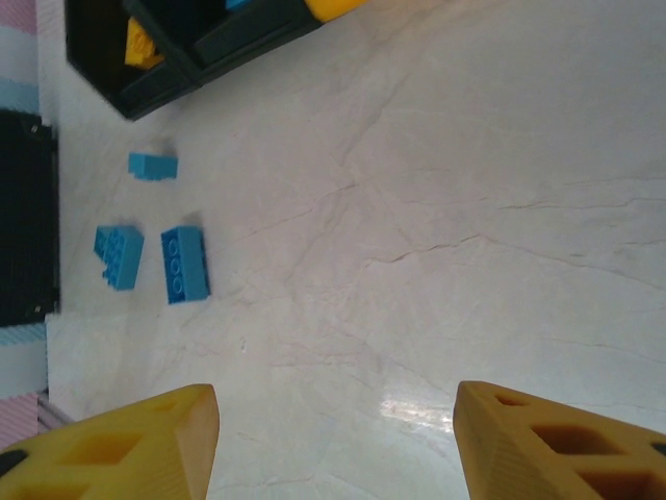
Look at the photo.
1. Depth of pixel 296,183 from the viewer, in mm? Roughly is fine. Number only.
280
2. Please tell me the depth of the yellow brick near 141,47 as seen from the camera. Measure in mm. Roughly is fine. Number only.
341
3. How far away from the viewer does the two-by-four brick near 185,264 sit, in mm? Roughly is fine. Number only.
336
4. How far from the camera would you say the flat plate near 120,255 is, in mm? Roughly is fine. Number only.
420
